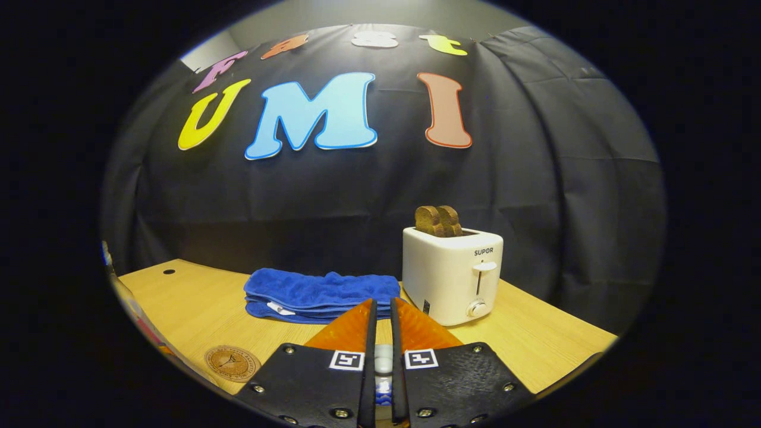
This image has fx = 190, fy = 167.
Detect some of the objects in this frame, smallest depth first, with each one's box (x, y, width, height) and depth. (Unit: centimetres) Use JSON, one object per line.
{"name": "white toaster", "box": [402, 227, 102, 99], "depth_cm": 23.4}
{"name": "blue towel", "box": [244, 268, 156, 56], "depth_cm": 30.4}
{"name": "toast slice", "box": [436, 206, 27, 31], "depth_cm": 32.6}
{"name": "toast slice", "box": [415, 206, 30, 31], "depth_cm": 33.4}
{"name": "blue letter M", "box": [245, 73, 132, 87], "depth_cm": 40.4}

